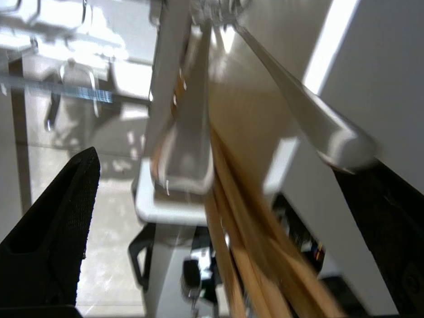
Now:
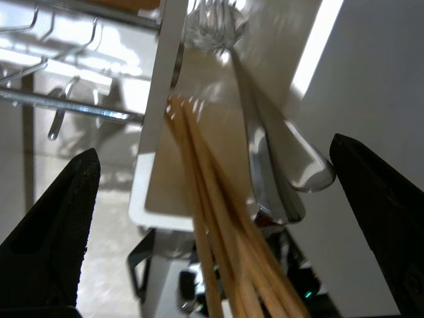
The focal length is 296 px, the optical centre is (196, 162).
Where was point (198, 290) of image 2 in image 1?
[202, 276]
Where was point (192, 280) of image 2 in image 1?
[196, 267]
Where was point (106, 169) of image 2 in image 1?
[102, 159]
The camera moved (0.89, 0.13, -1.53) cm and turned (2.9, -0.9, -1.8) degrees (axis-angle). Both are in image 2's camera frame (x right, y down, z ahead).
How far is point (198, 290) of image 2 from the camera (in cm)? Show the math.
Match in image 1: (202, 276)
Lens distortion: small
Corrected for the turn = (202, 276) rotated by (-2.9, 0.9, 1.8) degrees = (203, 294)
Disparity in x = 203 − 198 = 5 px, too small to triangulate
Depth ≈ 44.4 cm
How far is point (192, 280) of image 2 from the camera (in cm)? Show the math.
Match in image 1: (196, 267)
Lens distortion: small
Corrected for the turn = (196, 267) rotated by (-2.9, 0.9, 1.8) degrees = (197, 284)
Disparity in x = 197 − 192 = 5 px, too small to triangulate
Depth ≈ 45.4 cm
